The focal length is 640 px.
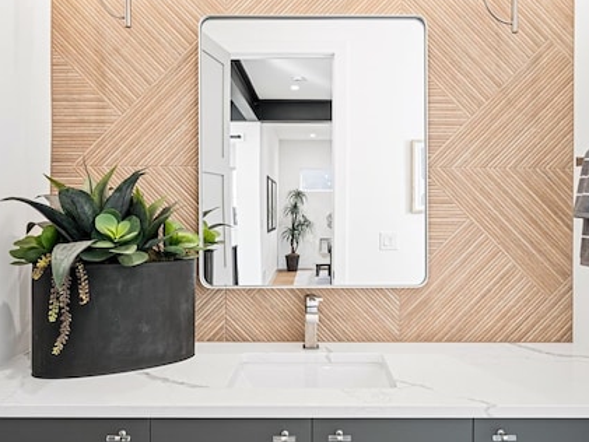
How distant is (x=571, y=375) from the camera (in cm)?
151

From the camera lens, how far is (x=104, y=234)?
1509 millimetres

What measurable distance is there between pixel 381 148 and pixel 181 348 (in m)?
0.80

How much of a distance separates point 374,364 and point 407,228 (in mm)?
410

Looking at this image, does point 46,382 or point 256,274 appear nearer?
point 46,382

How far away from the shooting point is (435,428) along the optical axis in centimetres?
129

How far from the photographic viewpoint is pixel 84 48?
192 centimetres

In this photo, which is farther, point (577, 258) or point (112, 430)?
point (577, 258)

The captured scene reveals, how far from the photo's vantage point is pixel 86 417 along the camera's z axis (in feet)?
4.34

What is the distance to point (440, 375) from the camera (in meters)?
1.52

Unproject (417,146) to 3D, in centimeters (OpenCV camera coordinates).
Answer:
(37, -22, 187)

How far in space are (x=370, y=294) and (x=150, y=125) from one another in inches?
32.8

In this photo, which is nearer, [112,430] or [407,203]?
[112,430]

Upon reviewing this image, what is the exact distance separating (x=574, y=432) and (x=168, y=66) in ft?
4.76

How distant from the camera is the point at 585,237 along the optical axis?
1601mm

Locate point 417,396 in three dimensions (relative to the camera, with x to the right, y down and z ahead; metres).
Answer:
(0.26, 0.37, 1.35)

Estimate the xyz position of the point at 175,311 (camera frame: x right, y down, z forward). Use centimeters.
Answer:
(-30, 23, 162)

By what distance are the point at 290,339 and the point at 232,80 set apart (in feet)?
2.60

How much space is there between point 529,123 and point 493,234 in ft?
1.14

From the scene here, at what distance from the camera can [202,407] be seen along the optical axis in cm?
130

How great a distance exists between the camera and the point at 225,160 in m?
1.89
